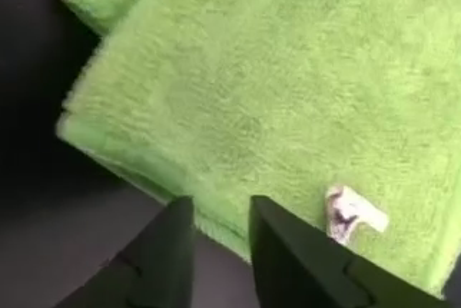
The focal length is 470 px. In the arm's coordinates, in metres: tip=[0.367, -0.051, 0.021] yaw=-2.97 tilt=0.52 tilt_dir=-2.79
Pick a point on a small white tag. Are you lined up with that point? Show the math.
Small white tag: pixel (348, 216)
Spot straight below the gripper: (184, 194)
Offset right in the picture: about 0.054 m
Offset up in the picture: about -0.014 m
Picture right, in the arm's axes = (cos(yaw), sin(yaw)) = (cos(-2.97), sin(-2.97)) = (-0.985, -0.171)
Picture up, in the arm's axes = (-sin(yaw), cos(yaw)) = (0.171, -0.985)
Move = offset right * picture right + offset up * picture up = 0.054 * (-0.985, -0.171) + (-0.014) * (0.171, -0.985) = (-0.056, 0.005) m
Goal = tip + move = (0.367, -0.051) + (-0.056, 0.005) = (0.311, -0.046) m
Distance to move = sqrt((-0.056)^2 + 0.005^2) = 0.056 m
Lined up (within 0.02 m)? 0.056 >= 0.02, so no
